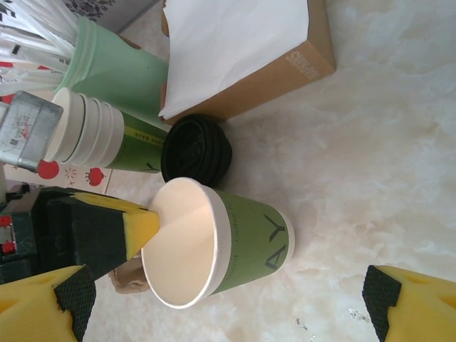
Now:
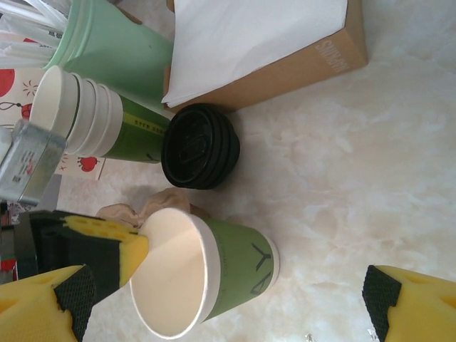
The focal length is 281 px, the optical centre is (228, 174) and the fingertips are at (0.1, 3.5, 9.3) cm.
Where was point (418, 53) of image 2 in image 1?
[377, 58]
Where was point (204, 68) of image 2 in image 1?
[196, 83]
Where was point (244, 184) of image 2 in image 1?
[236, 184]
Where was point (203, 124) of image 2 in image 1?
[198, 133]
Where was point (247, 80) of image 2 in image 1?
[232, 90]
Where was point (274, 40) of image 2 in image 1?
[254, 55]
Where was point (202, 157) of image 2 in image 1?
[198, 162]
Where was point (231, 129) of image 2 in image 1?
[222, 135]
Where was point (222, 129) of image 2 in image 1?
[214, 134]
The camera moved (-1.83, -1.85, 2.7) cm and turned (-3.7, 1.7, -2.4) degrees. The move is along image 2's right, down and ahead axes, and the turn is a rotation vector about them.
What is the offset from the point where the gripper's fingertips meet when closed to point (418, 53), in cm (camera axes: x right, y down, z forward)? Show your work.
Same point in image 1: (377, 58)
Lens distortion: small
With the camera's turn undone = (377, 58) rotated by (3.7, -1.7, 2.4) degrees = (376, 45)
Shift in x = 376 − 418 = -42 px
Pixels from centre = 376 − 228 = 148 px
Depth = (focal length × move right − pixels from centre × move ahead) ÷ shift = (281 × (-1.83) − 148 × 2.7) ÷ (-42) = (-514.23 − 399.6) ÷ (-42) = -913.83 ÷ (-42) = 21.8 cm
Right of the camera ≈ 15.0 cm
Down from the camera ≈ -9.5 cm
Offset = (right, down, depth) − fingertips = (15.0, -9.5, 21.8) − (0.1, 3.5, 9.3) = (14.9, -13.0, 12.5) cm
Between the fingers? no
